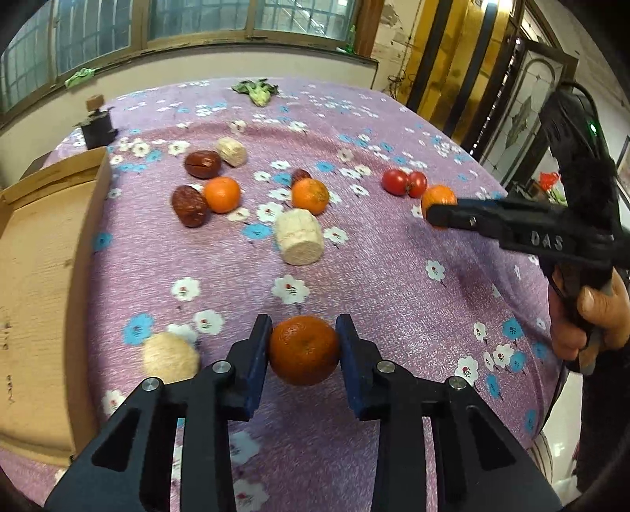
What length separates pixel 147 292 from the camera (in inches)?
5.64

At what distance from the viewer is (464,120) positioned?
1.208 metres

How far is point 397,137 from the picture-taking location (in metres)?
0.397

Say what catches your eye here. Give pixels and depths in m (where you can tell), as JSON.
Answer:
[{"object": "dark tangerine", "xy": [304, 349], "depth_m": 0.097}, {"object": "cardboard box", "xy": [43, 276]}]

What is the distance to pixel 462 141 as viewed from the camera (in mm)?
1319

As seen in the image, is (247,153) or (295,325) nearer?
(295,325)

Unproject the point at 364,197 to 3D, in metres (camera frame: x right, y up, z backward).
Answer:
(0.064, 0.065, -0.245)

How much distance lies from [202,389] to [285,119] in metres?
0.401

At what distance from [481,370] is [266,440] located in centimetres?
16.5

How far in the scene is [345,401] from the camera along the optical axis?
0.396 ft

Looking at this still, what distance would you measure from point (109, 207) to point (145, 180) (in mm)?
51

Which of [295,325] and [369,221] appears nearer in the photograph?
[295,325]

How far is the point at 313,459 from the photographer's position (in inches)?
3.78

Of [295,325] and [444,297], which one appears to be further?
[444,297]

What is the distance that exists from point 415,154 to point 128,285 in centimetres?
43.8

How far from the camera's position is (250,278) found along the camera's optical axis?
0.165m

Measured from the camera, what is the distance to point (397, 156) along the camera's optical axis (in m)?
0.334

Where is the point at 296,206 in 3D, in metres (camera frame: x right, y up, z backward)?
(-0.006, 0.045, -0.205)
